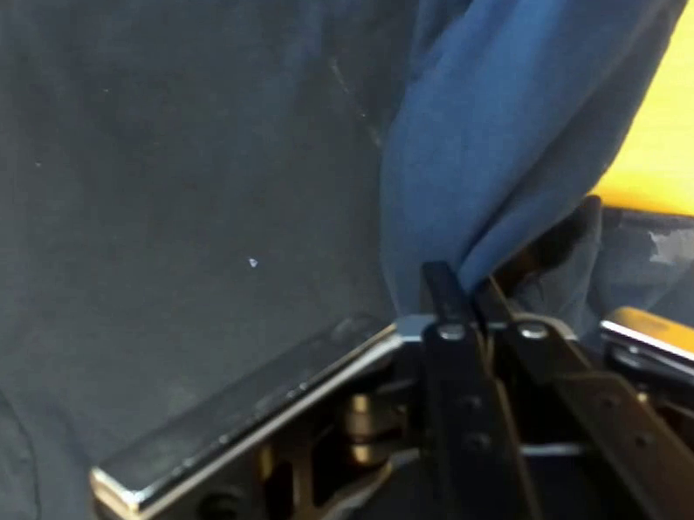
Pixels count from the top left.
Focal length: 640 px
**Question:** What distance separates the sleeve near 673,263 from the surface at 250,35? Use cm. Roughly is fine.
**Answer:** 21 centimeters

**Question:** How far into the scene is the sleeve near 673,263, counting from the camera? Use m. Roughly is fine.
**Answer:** 0.29 meters

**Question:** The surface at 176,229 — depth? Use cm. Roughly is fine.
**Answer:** 29 centimeters

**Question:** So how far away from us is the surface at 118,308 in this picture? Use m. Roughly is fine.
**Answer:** 0.30 meters

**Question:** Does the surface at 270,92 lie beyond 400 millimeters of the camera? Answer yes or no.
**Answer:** No

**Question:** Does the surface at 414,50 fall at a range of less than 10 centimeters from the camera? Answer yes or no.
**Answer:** No

